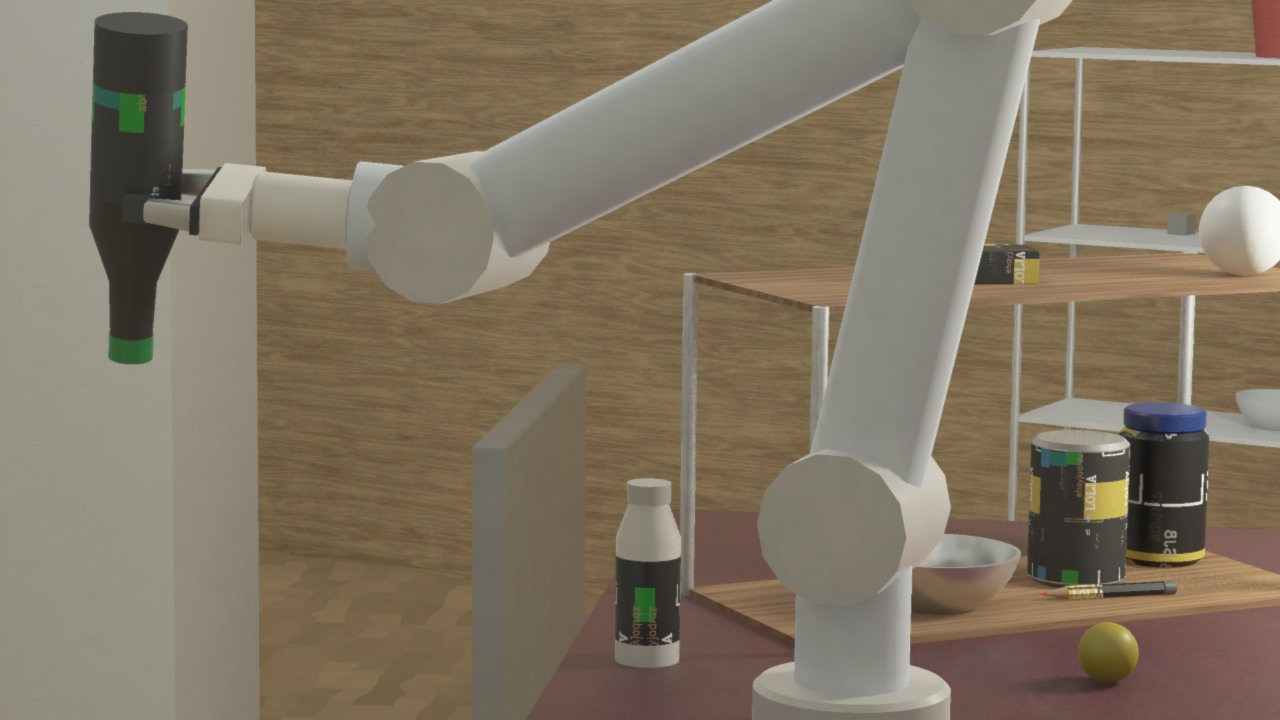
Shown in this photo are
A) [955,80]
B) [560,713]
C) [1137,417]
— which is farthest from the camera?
[1137,417]

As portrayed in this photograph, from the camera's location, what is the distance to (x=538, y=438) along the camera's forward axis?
3.911m

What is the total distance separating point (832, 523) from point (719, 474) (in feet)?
10.599

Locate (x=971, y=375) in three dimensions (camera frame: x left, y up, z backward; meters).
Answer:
(-0.528, -0.025, -4.757)

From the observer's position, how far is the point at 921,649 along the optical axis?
2.071 metres

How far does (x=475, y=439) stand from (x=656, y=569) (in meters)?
3.261

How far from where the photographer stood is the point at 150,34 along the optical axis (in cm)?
191.4

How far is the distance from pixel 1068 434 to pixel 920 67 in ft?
1.948

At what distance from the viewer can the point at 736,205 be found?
16.183 feet

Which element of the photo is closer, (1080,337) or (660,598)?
(660,598)

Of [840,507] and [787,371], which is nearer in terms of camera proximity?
[840,507]

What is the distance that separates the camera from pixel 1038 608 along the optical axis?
7.143 ft

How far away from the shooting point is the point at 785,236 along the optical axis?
4894 mm

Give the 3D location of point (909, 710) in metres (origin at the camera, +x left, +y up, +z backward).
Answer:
(-0.162, -0.210, -1.792)

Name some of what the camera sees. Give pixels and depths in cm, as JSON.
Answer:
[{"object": "pencil", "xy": [1114, 590], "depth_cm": 221.1}, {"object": "bottle", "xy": [135, 163], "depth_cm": 194.1}]

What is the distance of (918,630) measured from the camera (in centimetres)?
210.5

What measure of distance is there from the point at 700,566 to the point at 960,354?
8.143 ft

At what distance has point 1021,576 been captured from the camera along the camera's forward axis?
2284 millimetres
